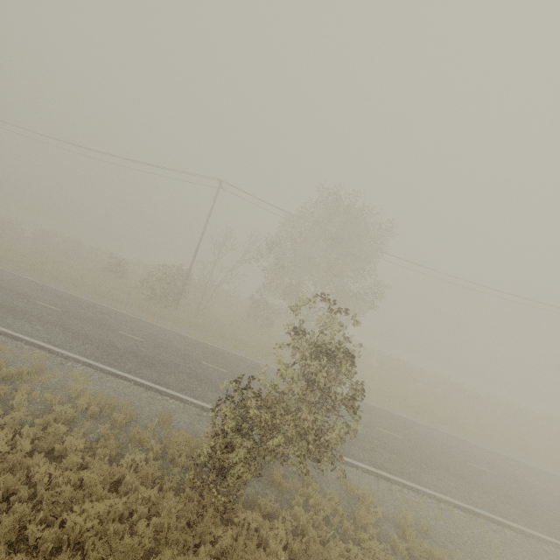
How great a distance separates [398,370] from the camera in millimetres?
31484

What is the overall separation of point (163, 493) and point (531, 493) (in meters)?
17.4

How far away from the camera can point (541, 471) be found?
1717 centimetres

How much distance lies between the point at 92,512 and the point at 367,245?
20884 mm

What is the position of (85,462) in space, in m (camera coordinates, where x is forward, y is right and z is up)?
(7.51, -5.22, -4.89)

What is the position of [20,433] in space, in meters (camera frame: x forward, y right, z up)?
(7.82, -7.24, -4.29)

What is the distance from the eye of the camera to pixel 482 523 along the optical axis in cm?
1063

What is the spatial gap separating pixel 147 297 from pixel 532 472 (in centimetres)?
2948

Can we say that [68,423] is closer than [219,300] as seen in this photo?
Yes

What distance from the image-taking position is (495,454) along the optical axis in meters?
17.2

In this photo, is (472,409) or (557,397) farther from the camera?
(557,397)

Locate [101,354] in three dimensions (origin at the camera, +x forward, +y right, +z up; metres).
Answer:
(12.70, -8.07, -3.39)

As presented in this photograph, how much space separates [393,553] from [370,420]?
7764 millimetres

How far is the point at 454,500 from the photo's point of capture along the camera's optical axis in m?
11.2

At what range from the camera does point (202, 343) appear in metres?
18.5

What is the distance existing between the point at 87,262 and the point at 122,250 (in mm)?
24952

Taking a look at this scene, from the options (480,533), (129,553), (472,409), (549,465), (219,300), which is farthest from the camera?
(219,300)

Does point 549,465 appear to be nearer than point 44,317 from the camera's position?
No

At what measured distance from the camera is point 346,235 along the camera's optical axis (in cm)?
2123

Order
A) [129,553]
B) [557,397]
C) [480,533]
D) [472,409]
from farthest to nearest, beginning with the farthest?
[557,397] > [472,409] > [480,533] > [129,553]

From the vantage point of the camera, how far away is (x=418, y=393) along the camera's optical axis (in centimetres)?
2569

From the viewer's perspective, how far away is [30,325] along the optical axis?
12984 mm
